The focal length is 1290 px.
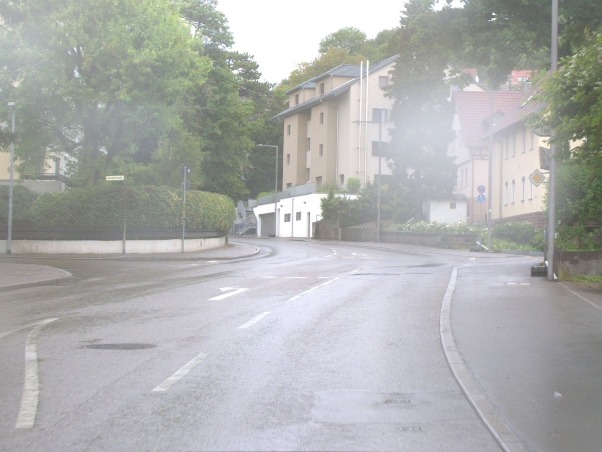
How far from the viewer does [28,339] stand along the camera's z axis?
15268 millimetres

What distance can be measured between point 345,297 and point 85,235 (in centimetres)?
2276

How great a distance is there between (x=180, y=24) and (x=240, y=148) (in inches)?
1027

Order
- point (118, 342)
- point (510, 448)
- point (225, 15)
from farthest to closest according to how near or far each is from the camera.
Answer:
point (225, 15) > point (118, 342) > point (510, 448)

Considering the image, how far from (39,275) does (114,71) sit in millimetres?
23722

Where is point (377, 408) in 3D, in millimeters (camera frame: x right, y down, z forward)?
(599, 1428, 10165)

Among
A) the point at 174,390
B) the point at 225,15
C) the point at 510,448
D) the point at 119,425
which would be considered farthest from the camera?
the point at 225,15

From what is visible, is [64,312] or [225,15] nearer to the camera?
[64,312]

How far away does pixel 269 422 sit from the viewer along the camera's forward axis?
9348mm

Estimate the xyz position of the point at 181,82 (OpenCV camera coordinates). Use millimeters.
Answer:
(-4288, -5122, 46246)

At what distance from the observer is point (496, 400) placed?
10.2 meters

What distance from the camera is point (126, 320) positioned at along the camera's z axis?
18.2 m

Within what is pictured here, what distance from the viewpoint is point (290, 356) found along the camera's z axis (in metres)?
13.6

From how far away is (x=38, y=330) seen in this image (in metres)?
16.6

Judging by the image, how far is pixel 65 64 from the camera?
45.8 meters

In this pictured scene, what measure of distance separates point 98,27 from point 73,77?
100 inches

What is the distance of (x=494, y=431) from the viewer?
8924 millimetres

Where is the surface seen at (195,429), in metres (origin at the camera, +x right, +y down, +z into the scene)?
(-0.74, 1.42, 9.05)

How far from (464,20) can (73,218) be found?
1562 cm

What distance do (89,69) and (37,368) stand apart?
121 feet

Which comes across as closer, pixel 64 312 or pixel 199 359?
pixel 199 359

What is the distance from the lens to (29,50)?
44851 millimetres

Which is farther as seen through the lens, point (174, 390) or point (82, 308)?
point (82, 308)
